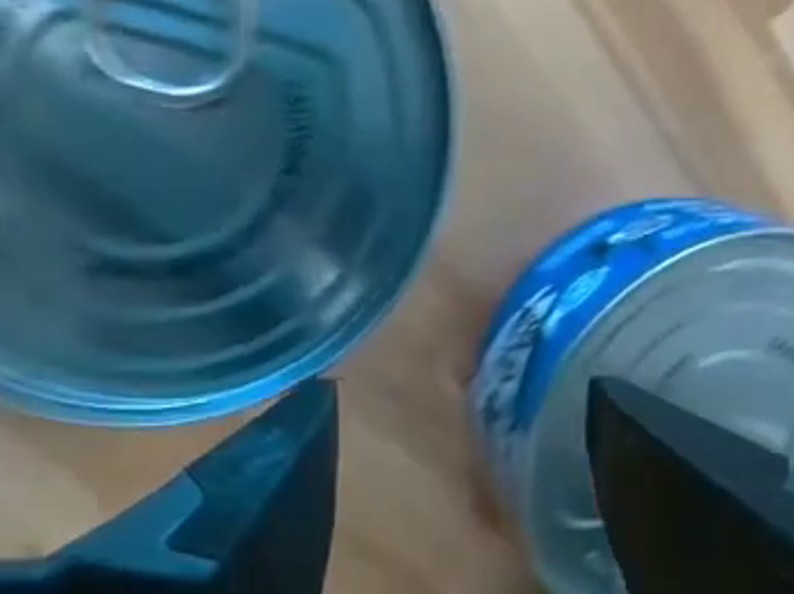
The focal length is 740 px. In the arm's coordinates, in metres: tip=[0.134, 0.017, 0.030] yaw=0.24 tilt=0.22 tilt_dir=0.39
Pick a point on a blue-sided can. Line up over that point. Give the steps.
Blue-sided can: pixel (690, 299)
Where the gripper would land: (406, 299)
Error right in the image ≈ 0.045 m
Error up in the image ≈ 0.008 m
Image right, in the arm's axes = (cos(yaw), sin(yaw)) = (cos(0.24), sin(0.24)) = (0.971, 0.238)
Image up, in the arm's axes = (-sin(yaw), cos(yaw)) = (-0.238, 0.971)
Move = error right × image right + error up × image up = 0.045 × (0.971, 0.238) + 0.008 × (-0.238, 0.971) = (0.042, 0.018) m
New position = tip + move = (0.134, 0.017) + (0.042, 0.018) = (0.176, 0.035) m
Distance to move = √(0.042² + 0.018²) = 0.046 m
Lined up to begin with (within 0.02 m)? 0.046 ≥ 0.02, so no
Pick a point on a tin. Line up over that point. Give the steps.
Tin: pixel (108, 71)
Where the gripper would land: (406, 299)
Error right in the image ≈ -0.051 m
Error up in the image ≈ 0.047 m
Image right, in the arm's axes = (cos(yaw), sin(yaw)) = (cos(0.24), sin(0.24)) = (0.971, 0.238)
Image up, in the arm's axes = (-sin(yaw), cos(yaw)) = (-0.238, 0.971)
Move = error right × image right + error up × image up = -0.051 × (0.971, 0.238) + 0.047 × (-0.238, 0.971) = (-0.061, 0.033) m
New position = tip + move = (0.134, 0.017) + (-0.061, 0.033) = (0.073, 0.050) m
Distance to move = √((-0.061)² + 0.033²) = 0.069 m
Lined up to begin with (within 0.02 m)? 0.069 ≥ 0.02, so no
